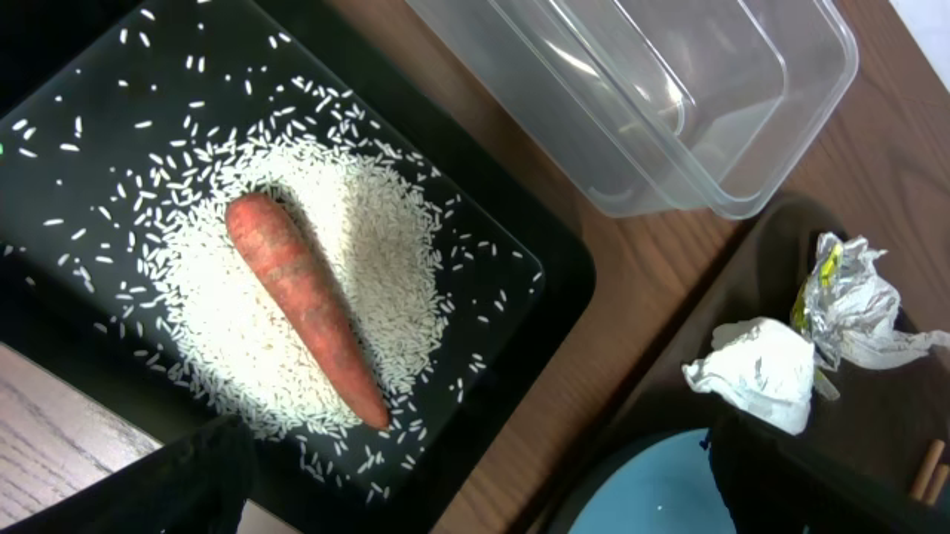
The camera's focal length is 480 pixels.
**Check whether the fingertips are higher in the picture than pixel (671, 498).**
Yes.

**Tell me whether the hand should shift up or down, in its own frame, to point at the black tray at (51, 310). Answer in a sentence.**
It's down.

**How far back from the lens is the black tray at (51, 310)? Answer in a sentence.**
I'd say 20.9cm.

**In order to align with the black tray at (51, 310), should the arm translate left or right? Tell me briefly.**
Left, I think.

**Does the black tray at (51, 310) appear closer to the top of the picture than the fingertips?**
Yes.

